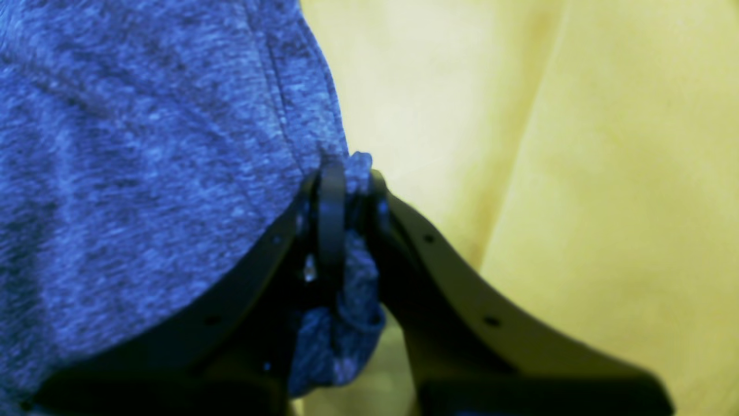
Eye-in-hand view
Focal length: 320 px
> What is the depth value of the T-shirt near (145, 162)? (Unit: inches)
Somewhere near 4.6 in.
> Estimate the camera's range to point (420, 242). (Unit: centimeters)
Around 8.2 cm.
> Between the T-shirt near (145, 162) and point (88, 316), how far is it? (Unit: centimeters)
About 6.3 cm, straight-line.
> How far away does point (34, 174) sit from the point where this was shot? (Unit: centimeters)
About 11.5 cm from the camera.
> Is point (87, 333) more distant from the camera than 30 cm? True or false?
false
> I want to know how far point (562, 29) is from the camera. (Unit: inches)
Somewhere near 4.3 in.
